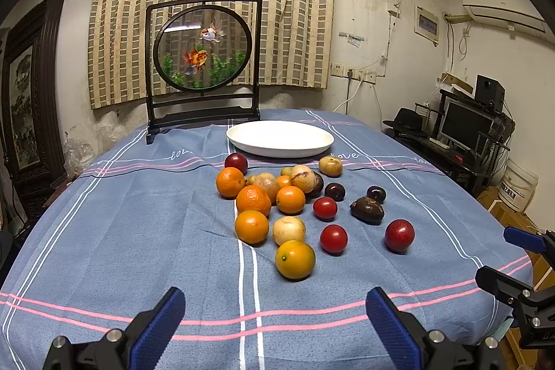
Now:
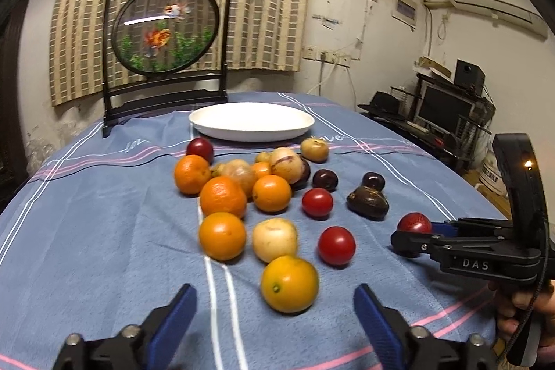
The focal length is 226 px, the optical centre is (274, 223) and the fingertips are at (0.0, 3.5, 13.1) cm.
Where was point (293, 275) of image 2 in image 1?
[296, 251]
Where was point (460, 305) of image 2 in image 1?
[431, 291]
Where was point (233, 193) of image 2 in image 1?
[261, 197]
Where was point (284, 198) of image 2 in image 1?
[299, 204]
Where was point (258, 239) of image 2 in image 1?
[276, 229]
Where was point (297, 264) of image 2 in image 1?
[300, 245]
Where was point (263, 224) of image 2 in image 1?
[281, 220]
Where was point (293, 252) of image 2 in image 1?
[300, 239]
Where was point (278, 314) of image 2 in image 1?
[285, 279]
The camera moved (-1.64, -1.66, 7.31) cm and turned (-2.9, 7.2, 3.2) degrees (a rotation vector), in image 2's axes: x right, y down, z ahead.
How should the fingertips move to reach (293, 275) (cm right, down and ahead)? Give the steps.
Match in image 1: (296, 251)
Lens distortion: small
Corrected for the turn = (296, 251) rotated by (2.9, -7.2, -3.2) degrees = (269, 239)
Disparity in y = 239 − 275 = -36 px
Pixels from centre = 239 − 223 = 16 px
Depth = (focal length × move down − pixels from centre × move ahead) / disparity = (226 × (-1.66) − 16 × 7.31) / (-36) = (-375.16 − 116.96) / (-36) = -492.12 / (-36) = 13.7 cm
Right of the camera = (x − centre x) × depth / focal length = (293 − 274) × 13.7 / 226 = 1.2 cm
Down from the camera = (y − centre y) × depth / focal length = (275 − 223) × 13.7 / 226 = 3.2 cm
From the fingertips = (right, down, depth) − fingertips = (1.2, 3.2, 13.7) − (0.0, 3.5, 13.1) = (1.2, -0.3, 0.6) cm
Would closing now pinch that exact spot? maybe
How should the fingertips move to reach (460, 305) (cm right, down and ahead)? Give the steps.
Match in image 1: (431, 291)
Lens distortion: too large to triangulate
Estimated depth ≈ 13.1 cm
Right of the camera ≈ 15.5 cm
Down from the camera ≈ 6.8 cm
From the fingertips = (right, down, depth) − fingertips = (15.5, 6.8, 13.1) − (0.0, 3.5, 13.1) = (15.5, 3.3, 0.0) cm
Would closing now pinch that exact spot? no
